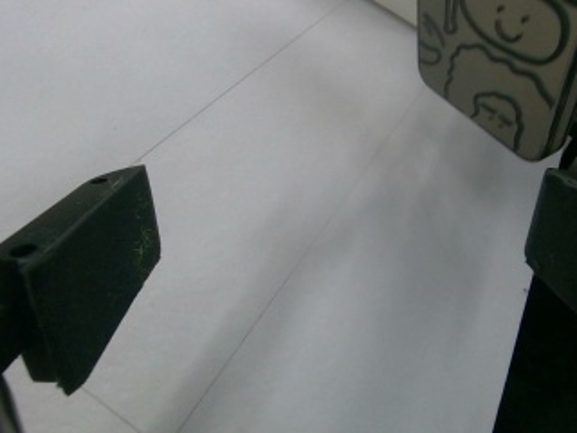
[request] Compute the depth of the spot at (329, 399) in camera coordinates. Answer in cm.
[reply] 15.5
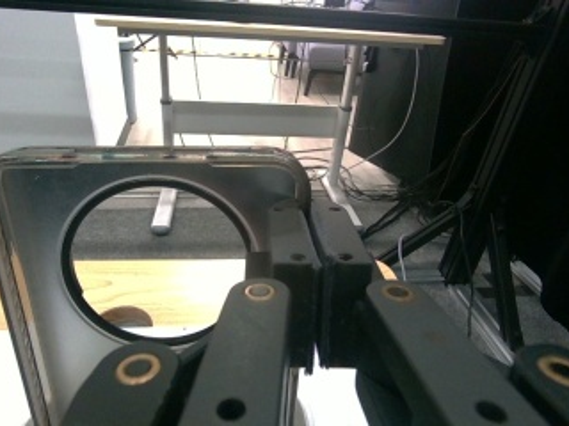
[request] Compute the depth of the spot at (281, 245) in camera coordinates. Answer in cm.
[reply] 8.3
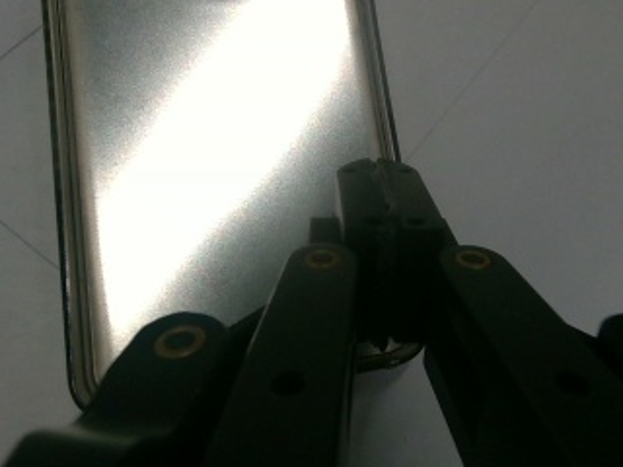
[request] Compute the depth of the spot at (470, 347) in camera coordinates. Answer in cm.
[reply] 5.9
